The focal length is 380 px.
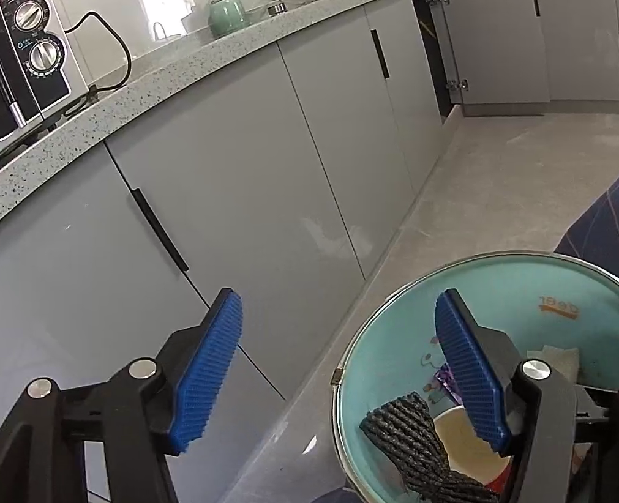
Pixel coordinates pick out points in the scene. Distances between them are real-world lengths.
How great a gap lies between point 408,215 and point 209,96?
903 millimetres

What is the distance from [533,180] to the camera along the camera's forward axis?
1.206m

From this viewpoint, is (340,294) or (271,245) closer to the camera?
(271,245)

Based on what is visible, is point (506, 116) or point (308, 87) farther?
point (506, 116)

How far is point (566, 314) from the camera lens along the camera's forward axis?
0.848 ft

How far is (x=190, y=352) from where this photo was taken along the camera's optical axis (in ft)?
0.283

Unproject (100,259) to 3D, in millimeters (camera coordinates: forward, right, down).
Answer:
(451, -280, 19)

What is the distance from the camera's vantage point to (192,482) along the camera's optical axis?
0.617 m

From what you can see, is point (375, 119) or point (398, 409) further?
point (375, 119)

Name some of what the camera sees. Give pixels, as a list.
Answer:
- dark mesh sleeve (422, 461)

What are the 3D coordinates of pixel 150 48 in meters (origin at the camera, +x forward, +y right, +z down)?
(0.986, -0.515, -0.614)

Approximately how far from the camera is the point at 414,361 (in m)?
0.317

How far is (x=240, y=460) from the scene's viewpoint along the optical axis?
2.369 ft

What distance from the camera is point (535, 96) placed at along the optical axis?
1.454 m

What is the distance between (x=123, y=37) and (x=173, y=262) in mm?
818

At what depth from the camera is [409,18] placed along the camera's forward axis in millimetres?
1081

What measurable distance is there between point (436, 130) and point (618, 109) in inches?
38.38

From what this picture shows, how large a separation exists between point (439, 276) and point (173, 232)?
40.3 cm
